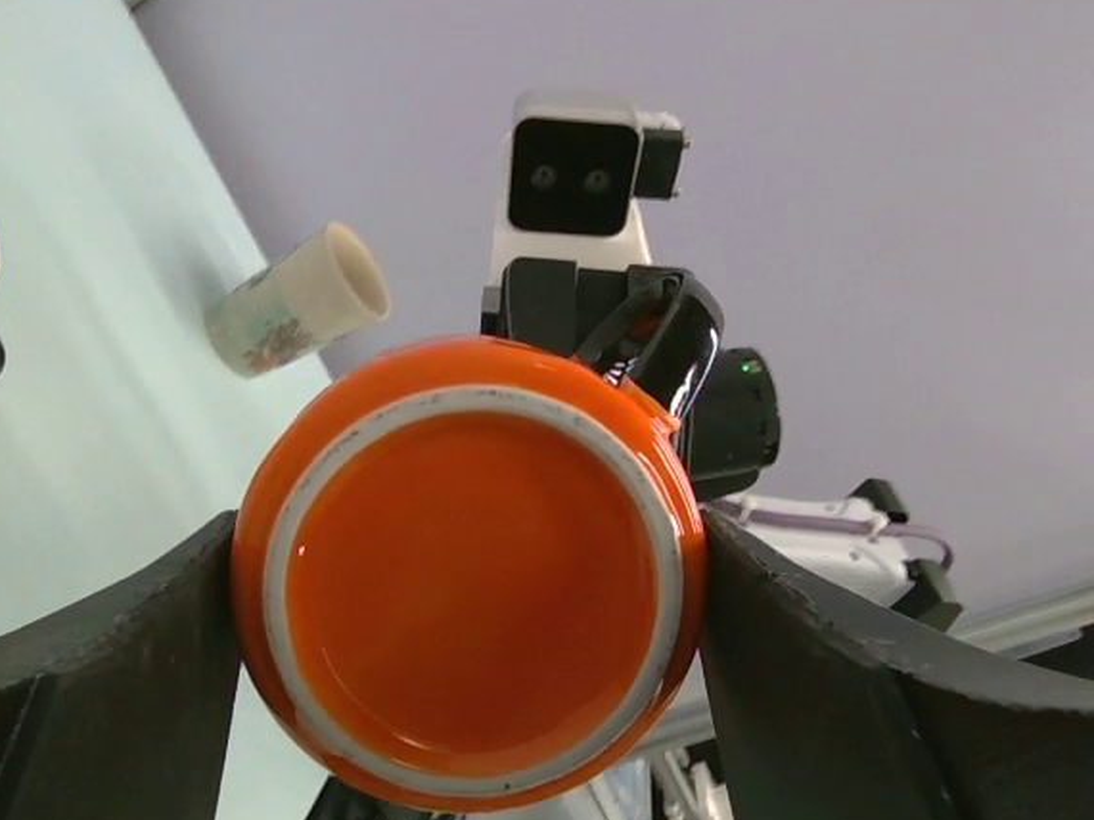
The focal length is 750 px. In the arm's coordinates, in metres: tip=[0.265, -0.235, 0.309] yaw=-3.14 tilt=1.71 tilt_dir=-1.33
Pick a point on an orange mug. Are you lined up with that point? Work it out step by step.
Orange mug: at (470, 546)
Going straight down, the gripper lands: left of the image
Gap right in the image: about -0.013 m, ignoring height (the point only appears right of the landing spot because of the viewpoint)
Gap up in the image: about -0.021 m
Image right, in the arm's axes = (cos(yaw), sin(yaw)) = (cos(-3.14), sin(-3.14)) = (-1.000, -0.002)
Image up, in the arm's axes = (-sin(yaw), cos(yaw)) = (0.002, -1.000)
Move = gap right * image right + gap up * image up = -0.013 * (-1.000, -0.002) + (-0.021) * (0.002, -1.000) = (0.013, 0.021) m
Target = tip + move = (0.265, -0.235) + (0.013, 0.021) = (0.278, -0.214) m
Length of the move = sqrt(0.013^2 + 0.021^2) = 0.025 m
Lined up (within 0.02 m)? 0.025 >= 0.02, so no
